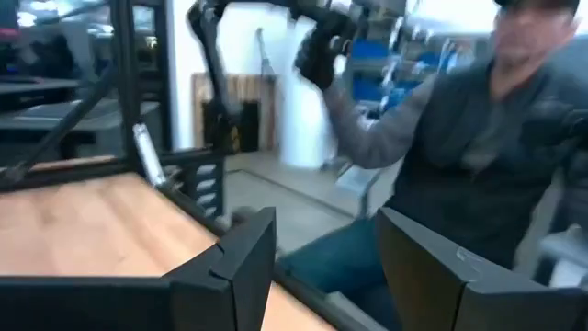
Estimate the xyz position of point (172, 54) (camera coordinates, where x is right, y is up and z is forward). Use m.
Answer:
(-1.218, 1.113, 2.894)

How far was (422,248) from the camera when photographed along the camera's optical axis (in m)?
0.074

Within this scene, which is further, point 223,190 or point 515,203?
point 223,190

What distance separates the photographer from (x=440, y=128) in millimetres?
647

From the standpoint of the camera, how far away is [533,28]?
50.4 centimetres

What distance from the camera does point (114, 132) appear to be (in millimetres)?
903

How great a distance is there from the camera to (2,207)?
1.642ft

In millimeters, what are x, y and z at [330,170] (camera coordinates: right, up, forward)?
(396, -25, 3514)

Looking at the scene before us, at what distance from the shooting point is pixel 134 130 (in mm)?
679

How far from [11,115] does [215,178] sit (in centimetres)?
62.2

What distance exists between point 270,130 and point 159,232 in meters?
3.427

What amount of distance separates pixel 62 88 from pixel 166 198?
93.4cm

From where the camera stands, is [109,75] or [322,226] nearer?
[109,75]

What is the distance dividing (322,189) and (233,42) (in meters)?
1.871

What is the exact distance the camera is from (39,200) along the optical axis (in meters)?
0.534

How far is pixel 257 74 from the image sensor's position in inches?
137.53

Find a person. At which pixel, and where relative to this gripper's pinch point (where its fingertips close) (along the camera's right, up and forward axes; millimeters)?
[469, 157], offset (349, 41, 503)

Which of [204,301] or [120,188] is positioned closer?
[204,301]
